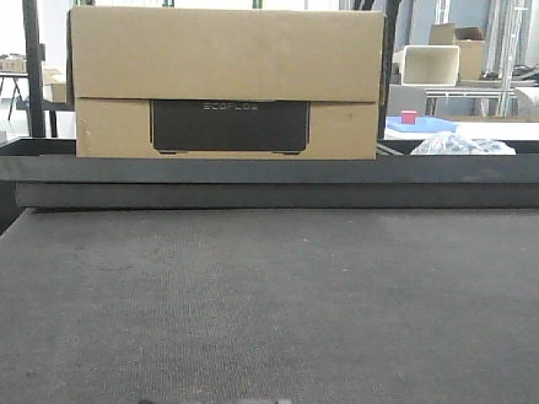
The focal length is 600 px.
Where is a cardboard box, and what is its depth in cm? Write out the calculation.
Location: (287, 80)
Edges: (72, 81), (379, 85)
Apparent span = √((379 - 72)² + (85 - 81)²) = 307 px
Real span ≈ 46.0 cm
Depth = focal length × real span / apparent span = 600 × 46.0 / 307 = 89.9 cm
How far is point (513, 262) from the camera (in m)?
0.716
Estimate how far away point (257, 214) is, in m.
0.908
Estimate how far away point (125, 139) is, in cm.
91.4
